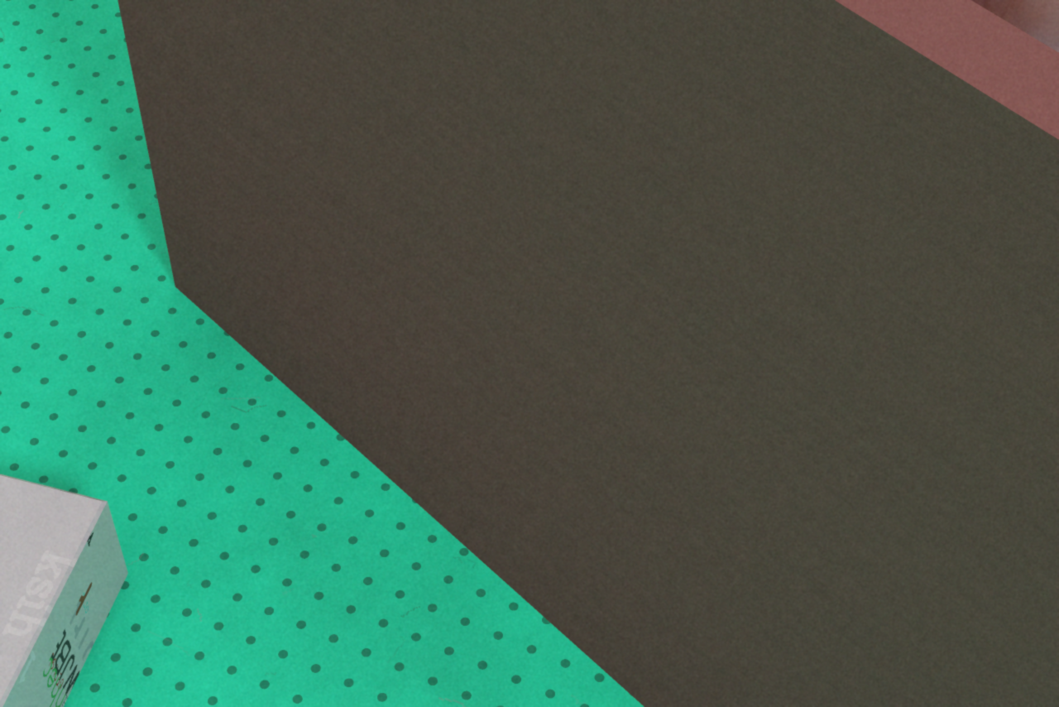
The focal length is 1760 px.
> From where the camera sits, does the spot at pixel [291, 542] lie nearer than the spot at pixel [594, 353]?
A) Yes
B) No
B
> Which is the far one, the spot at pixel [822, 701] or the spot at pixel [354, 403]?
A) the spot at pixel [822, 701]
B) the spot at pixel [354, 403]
B
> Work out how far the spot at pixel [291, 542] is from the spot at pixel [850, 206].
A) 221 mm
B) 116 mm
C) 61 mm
A
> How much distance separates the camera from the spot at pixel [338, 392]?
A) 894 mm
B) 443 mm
B
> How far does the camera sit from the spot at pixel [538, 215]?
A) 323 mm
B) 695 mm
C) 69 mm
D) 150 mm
A
